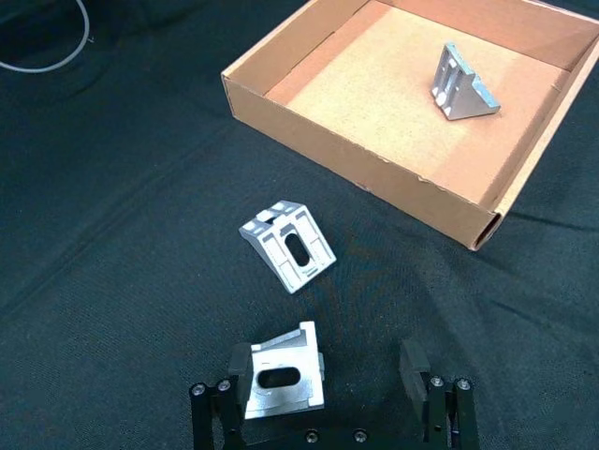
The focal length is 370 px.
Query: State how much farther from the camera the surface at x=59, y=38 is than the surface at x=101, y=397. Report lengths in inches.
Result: 6 inches
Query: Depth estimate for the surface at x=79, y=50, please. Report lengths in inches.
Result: 12 inches
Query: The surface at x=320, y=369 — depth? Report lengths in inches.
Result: 7 inches
